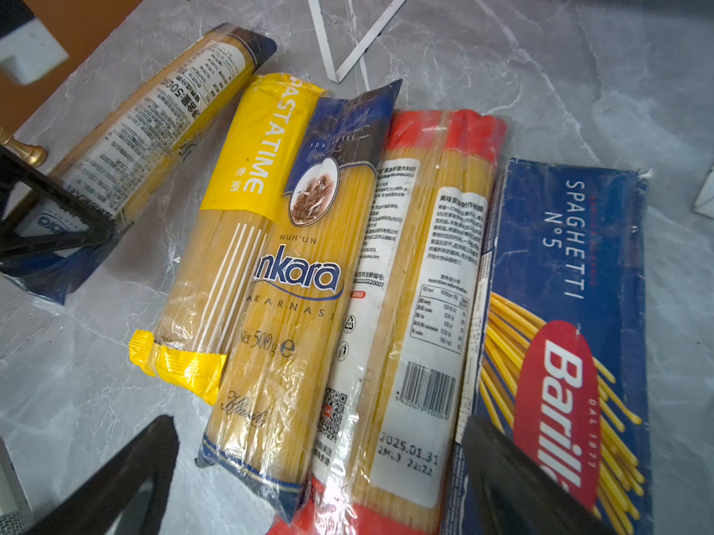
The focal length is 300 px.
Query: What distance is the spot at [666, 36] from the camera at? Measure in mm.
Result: 249 mm.
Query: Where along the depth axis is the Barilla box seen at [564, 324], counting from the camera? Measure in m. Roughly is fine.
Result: 0.16 m.
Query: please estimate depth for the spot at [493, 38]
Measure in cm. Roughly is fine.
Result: 28 cm.
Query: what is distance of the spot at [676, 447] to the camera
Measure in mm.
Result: 168 mm.
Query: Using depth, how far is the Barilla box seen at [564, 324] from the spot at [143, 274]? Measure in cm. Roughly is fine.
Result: 31 cm.
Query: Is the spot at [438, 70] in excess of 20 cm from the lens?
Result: Yes.
